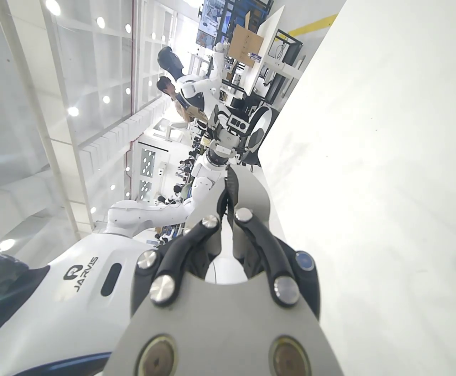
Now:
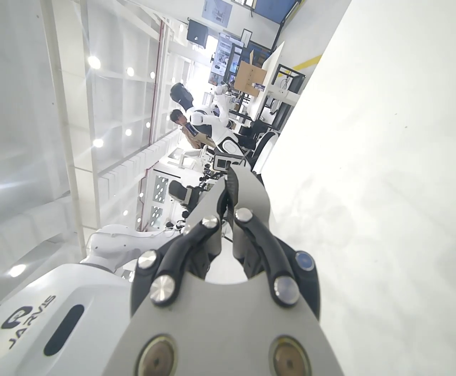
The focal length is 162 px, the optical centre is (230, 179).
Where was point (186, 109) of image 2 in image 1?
[176, 79]
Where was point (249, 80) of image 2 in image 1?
[244, 48]
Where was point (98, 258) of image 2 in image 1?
[118, 228]
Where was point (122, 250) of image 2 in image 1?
[137, 222]
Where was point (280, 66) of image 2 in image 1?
[277, 31]
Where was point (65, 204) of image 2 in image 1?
[46, 178]
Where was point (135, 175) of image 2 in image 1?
[119, 148]
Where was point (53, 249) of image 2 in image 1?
[41, 223]
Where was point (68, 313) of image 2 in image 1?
[110, 269]
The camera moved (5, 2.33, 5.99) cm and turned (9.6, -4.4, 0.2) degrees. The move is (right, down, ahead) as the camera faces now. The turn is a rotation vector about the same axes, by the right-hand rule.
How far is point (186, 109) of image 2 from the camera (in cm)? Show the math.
Same point in image 1: (176, 79)
Lens distortion: small
Without the rotation = (176, 79) rotated by (-9.6, 4.4, -0.2) degrees = (193, 115)
Shift in x = 193 − 186 = 7 px, too small to triangulate
Depth by eye ≈ 174.9 cm
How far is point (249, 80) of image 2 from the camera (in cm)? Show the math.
Same point in image 1: (244, 48)
Lens distortion: small
Without the rotation = (244, 48) rotated by (-9.6, 4.4, -0.2) degrees = (254, 87)
Shift in y = 87 − 80 = 7 px, too small to triangulate
Depth by eye ≈ 153.7 cm
